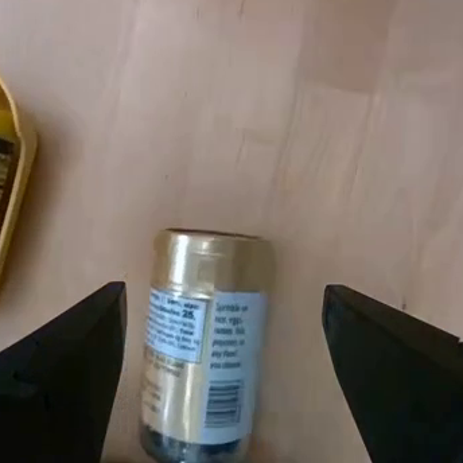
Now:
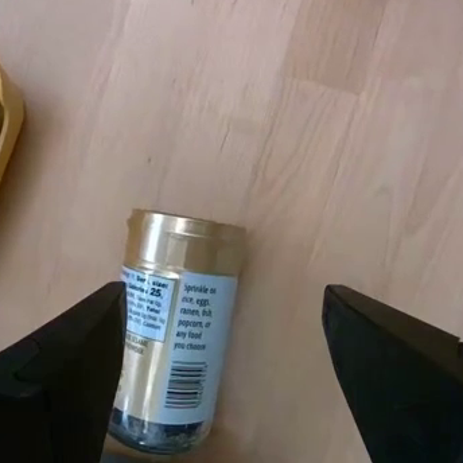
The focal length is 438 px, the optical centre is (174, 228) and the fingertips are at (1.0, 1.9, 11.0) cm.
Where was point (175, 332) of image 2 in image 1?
[211, 352]
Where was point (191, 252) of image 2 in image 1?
[220, 271]
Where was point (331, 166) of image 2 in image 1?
[350, 169]
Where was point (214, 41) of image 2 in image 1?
[223, 51]
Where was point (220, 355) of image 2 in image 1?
[254, 372]
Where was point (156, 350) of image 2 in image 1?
[192, 372]
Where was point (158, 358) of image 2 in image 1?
[194, 380]
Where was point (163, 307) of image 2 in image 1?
[196, 328]
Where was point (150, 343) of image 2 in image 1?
[185, 365]
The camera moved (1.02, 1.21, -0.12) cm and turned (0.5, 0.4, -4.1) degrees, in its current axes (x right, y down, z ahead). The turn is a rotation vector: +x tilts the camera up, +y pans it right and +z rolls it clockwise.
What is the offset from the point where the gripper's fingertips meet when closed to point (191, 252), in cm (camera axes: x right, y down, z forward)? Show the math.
Same point in image 1: (220, 271)
Lens distortion: small
Corrected for the turn = (220, 271) rotated by (-0.5, -0.4, 4.1) degrees = (214, 278)
Disparity in y = 278 - 252 = 26 px
Pixels from centre = 278 - 228 = 50 px
Depth = (focal length · move down - pixels from centre · move ahead) / disparity = (438 · 1.21 - 50 · (-0.12)) / 26 = (529.98 - (-6)) / 26 = 535.98 / 26 = 20.6 cm
Right of the camera = (x - centre x) · depth / focal length = (191 - 174) · 20.6 / 438 = 0.8 cm
Down from the camera = (y - centre y) · depth / focal length = (252 - 228) · 20.6 / 438 = 1.1 cm
From the fingertips = (right, down, depth) - fingertips = (0.8, 1.1, 20.6) - (1.0, 1.9, 11.0) = (-0.2, -0.8, 9.6) cm
Is that point where the fingertips would close? no
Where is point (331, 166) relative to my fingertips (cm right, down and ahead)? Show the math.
Same point in image 1: (350, 169)
Lens distortion: small
Corrected for the turn = (350, 169) rotated by (-0.5, -0.4, 4.1) degrees = (350, 186)
Disparity in y = 186 - 166 = 20 px
Pixels from centre = 186 - 228 = -42 px
Depth = (focal length · move down - pixels from centre · move ahead) / disparity = (438 · 1.21 - (-42) · (-0.12)) / 20 = (529.98 - 5.04) / 20 = 524.94 / 20 = 26.2 cm
Right of the camera = (x - centre x) · depth / focal length = (331 - 174) · 26.2 / 438 = 9.4 cm
Down from the camera = (y - centre y) · depth / focal length = (166 - 228) · 26.2 / 438 = -3.7 cm
From the fingertips = (right, down, depth) - fingertips = (9.4, -3.7, 26.2) - (1.0, 1.9, 11.0) = (8.4, -5.6, 15.2) cm
Is that point where the fingertips would close? no
